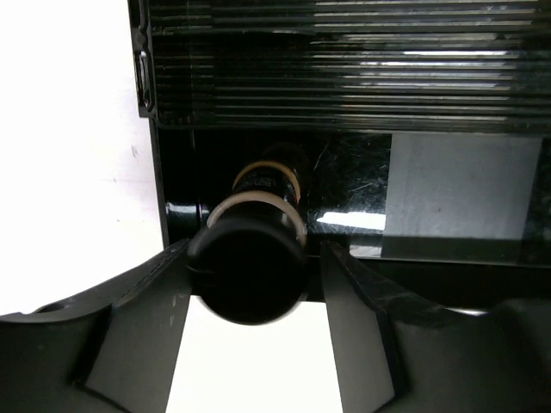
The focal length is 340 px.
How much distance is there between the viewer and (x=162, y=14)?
148 mm

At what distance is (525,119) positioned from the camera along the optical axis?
16.6 centimetres

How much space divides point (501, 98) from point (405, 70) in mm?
48

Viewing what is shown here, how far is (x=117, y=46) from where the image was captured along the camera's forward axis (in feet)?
0.657

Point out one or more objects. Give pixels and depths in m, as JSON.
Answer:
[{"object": "tray", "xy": [353, 172], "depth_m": 0.201}]

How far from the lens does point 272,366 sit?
0.258 meters

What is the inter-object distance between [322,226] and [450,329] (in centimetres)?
17.1

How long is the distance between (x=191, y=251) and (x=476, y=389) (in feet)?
0.306

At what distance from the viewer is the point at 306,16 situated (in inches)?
6.20

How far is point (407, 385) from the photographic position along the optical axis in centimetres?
6.4

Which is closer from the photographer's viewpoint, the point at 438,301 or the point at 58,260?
the point at 438,301

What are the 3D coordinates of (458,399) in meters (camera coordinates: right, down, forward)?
(0.028, 0.028, 0.049)

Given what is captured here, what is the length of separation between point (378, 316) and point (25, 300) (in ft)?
1.005

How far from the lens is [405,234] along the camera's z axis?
0.208 m

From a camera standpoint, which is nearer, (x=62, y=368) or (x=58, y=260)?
(x=62, y=368)

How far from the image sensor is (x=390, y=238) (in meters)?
0.211

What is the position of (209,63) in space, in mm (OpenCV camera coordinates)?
(-29, -71, 163)

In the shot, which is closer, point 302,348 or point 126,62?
point 126,62
